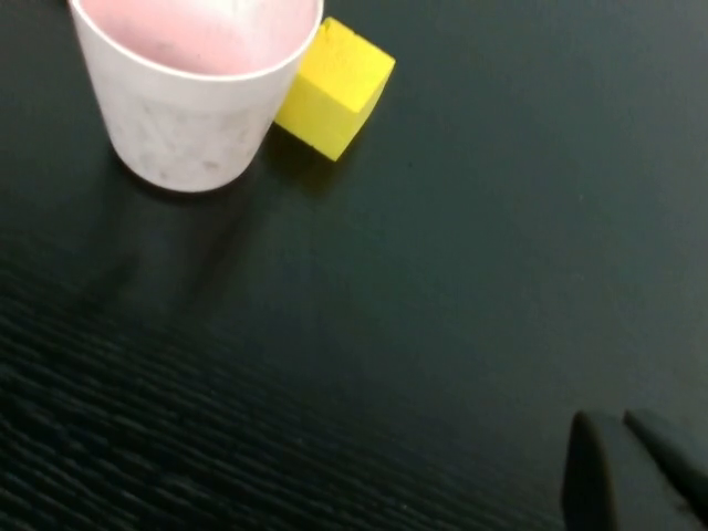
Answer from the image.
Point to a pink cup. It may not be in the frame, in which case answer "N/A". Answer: [187, 101]
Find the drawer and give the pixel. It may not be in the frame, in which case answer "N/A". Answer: N/A
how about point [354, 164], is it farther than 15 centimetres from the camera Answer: yes
